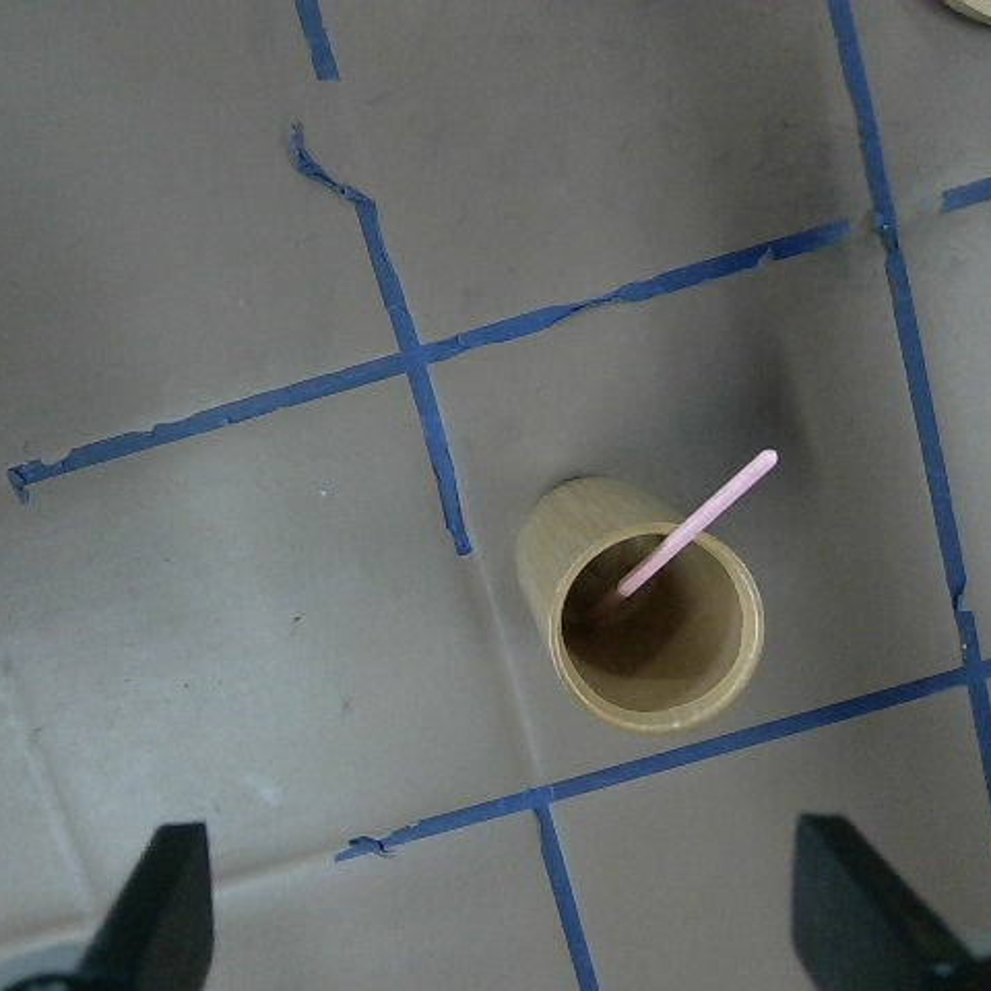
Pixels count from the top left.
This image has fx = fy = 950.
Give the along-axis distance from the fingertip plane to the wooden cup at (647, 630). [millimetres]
288

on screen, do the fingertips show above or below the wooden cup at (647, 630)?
below

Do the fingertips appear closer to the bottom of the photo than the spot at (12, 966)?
no

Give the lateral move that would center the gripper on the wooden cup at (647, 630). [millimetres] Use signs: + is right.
+91

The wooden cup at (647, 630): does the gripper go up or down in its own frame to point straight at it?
down

